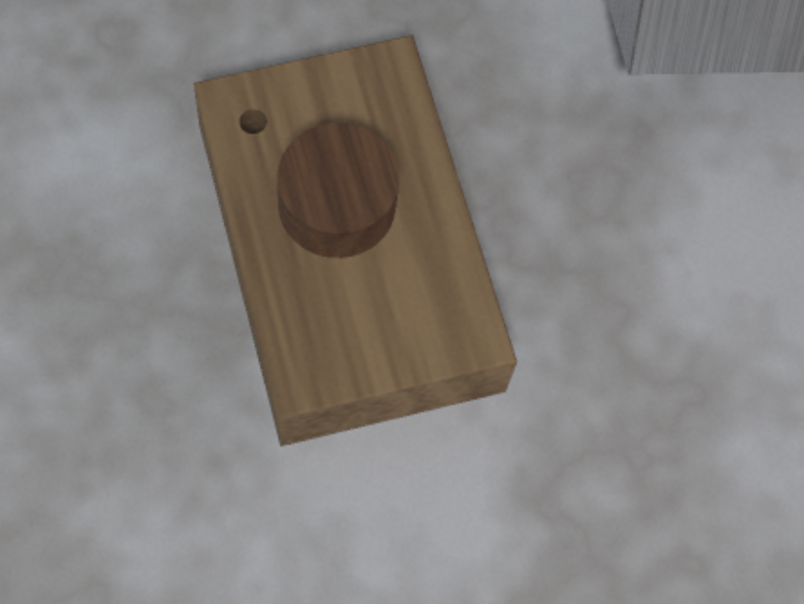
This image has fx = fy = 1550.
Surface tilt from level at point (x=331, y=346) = 0°
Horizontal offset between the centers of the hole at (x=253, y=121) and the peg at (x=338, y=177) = 25 mm
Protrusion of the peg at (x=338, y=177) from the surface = 12 mm
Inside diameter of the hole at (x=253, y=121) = 6 mm
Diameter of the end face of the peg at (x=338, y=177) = 24 mm
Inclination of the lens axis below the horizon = 68°
